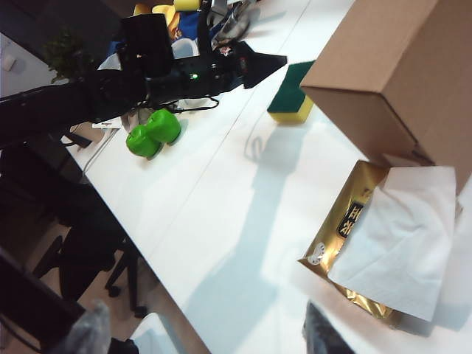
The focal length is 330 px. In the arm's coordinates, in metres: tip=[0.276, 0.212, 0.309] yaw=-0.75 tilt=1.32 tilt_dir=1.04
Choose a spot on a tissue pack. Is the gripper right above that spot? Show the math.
Tissue pack: at (376, 244)
Going straight down, the gripper lands: below the image
Error right in the image: about -0.016 m
Error up in the image: about 0.119 m
Image right, in the arm's axes = (cos(yaw), sin(yaw)) = (cos(-0.75), sin(-0.75)) = (0.732, -0.682)
Image up, in the arm's axes = (-sin(yaw), cos(yaw)) = (0.682, 0.732)
Move = error right * image right + error up * image up = -0.016 * (0.732, -0.682) + 0.119 * (0.682, 0.732) = (0.069, 0.098) m
New position = tip + move = (0.276, 0.212) + (0.069, 0.098) = (0.345, 0.310) m
Length of the move = sqrt(0.069^2 + 0.098^2) = 0.120 m
Lined up (within 0.02 m)? 0.120 >= 0.02, so no
